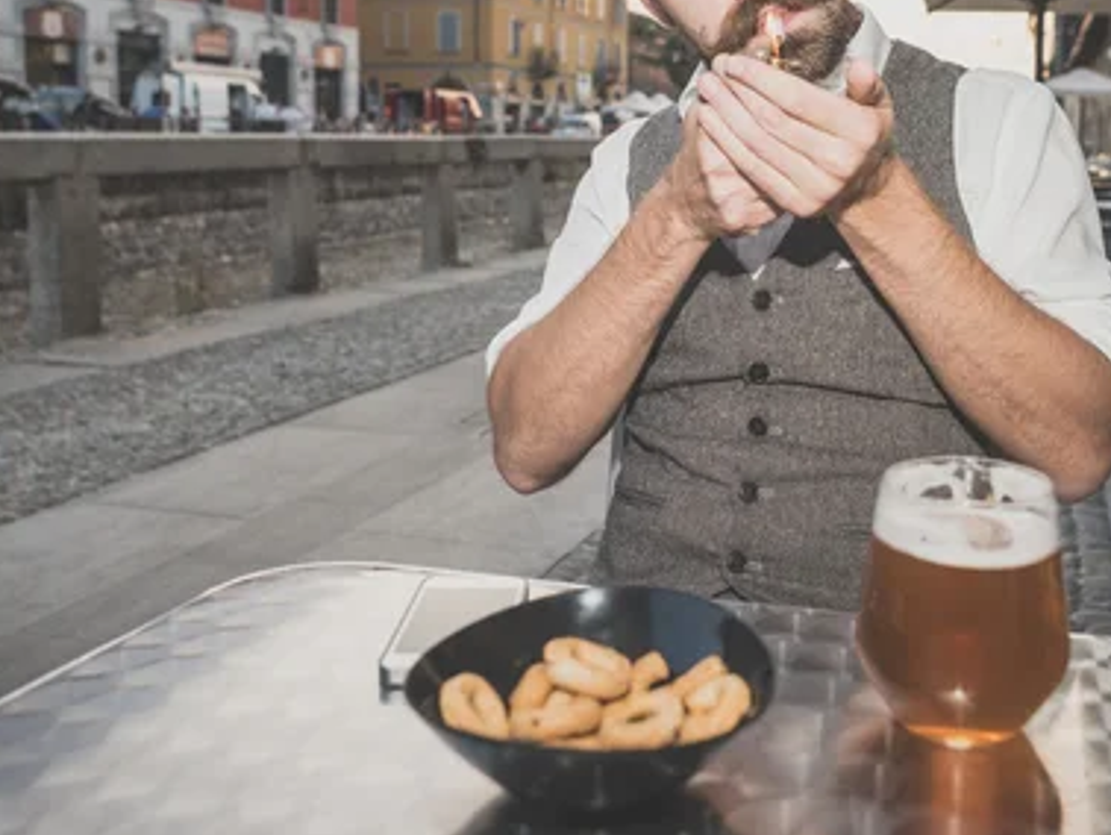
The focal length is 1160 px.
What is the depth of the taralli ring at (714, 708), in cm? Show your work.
Edges: (678, 730), (751, 699)
Physical span: about 4.9 cm
Apparent span = sqrt((751 - 678)^2 + (730 - 699)^2) = 79 px
Depth = focal length * physical span / apparent span = 1160 * 4.9 / 79 = 71.9 cm
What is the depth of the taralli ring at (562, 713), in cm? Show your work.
Edges: (511, 716), (601, 716)
Physical span: about 5.6 cm
Apparent span = 601 - 511 = 90 px
Depth = focal length * physical span / apparent span = 1160 * 5.6 / 90 = 72.2 cm
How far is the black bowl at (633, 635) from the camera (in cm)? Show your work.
Edges: (402, 688), (775, 688)
Physical span: about 25.6 cm
Apparent span = 775 - 402 = 373 px
Depth = focal length * physical span / apparent span = 1160 * 25.6 / 373 = 79.6 cm
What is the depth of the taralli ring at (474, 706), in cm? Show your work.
Edges: (437, 707), (506, 707)
Physical span: about 4.3 cm
Apparent span = 506 - 437 = 69 px
Depth = focal length * physical span / apparent span = 1160 * 4.3 / 69 = 72.3 cm
